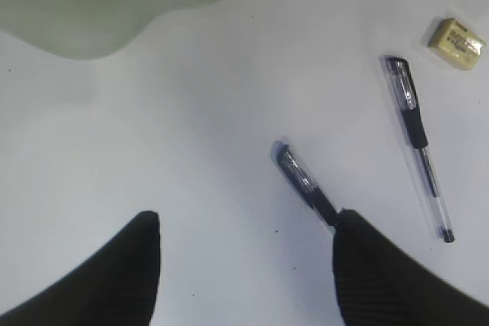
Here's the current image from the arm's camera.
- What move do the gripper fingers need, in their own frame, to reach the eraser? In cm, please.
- Right by 14.1 centimeters, up by 3.2 centimeters, forward by 17.8 centimeters.
